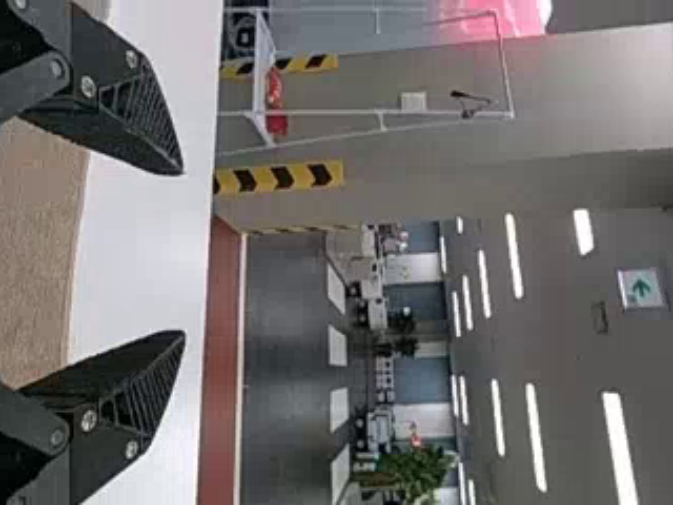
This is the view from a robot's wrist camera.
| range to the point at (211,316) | 272.7 centimeters |
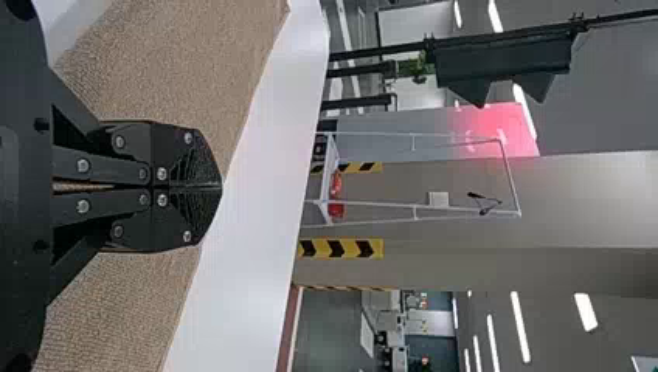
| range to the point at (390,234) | 215.6 centimeters |
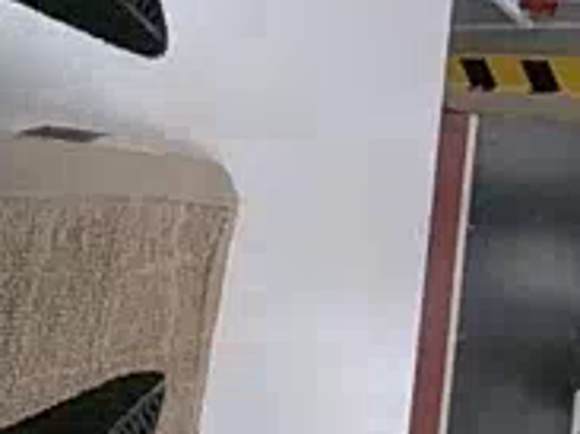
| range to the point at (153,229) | 24.7 centimeters |
